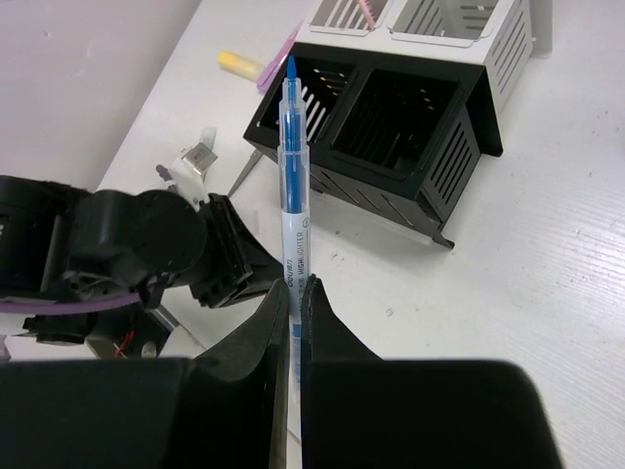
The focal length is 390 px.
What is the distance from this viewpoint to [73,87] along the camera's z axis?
68.1 centimetres

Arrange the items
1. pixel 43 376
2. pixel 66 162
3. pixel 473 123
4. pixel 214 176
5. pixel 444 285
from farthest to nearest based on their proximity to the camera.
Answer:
pixel 66 162, pixel 214 176, pixel 444 285, pixel 473 123, pixel 43 376

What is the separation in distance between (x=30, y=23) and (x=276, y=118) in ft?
1.735

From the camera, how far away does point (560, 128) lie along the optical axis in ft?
1.136

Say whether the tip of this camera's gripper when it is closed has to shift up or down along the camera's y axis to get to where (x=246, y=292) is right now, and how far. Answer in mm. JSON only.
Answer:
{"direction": "down", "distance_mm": 34}

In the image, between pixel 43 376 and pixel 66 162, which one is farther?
pixel 66 162

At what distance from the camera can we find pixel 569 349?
0.976 ft

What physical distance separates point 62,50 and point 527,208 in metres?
0.749

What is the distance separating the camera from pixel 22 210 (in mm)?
249

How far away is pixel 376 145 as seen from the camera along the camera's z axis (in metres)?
0.358

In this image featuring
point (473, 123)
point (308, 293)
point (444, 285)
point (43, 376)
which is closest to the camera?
point (43, 376)

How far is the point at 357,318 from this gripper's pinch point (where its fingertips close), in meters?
0.257

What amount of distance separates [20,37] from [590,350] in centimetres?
84.7

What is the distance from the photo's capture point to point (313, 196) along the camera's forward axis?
1.531ft

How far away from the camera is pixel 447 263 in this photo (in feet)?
1.195

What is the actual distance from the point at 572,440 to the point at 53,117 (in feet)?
2.780

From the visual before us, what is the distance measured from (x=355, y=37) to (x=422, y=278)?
227mm

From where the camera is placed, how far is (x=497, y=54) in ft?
0.993

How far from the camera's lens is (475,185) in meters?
0.372

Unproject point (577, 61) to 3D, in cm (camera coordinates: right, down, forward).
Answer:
(24.6, -16.4, 35.6)

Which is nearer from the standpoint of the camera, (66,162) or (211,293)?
(211,293)

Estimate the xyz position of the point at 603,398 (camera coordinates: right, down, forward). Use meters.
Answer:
(0.211, 0.118, 0.279)

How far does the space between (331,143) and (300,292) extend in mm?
204

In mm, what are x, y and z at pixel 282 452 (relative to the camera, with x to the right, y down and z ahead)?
(-6, 43, 77)

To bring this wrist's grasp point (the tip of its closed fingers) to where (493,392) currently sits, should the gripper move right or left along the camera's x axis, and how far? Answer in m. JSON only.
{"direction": "right", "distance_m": 0.020}

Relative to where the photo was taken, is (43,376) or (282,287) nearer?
(43,376)

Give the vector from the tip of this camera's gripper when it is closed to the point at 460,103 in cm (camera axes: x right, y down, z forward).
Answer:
(10.4, -11.0, 11.1)
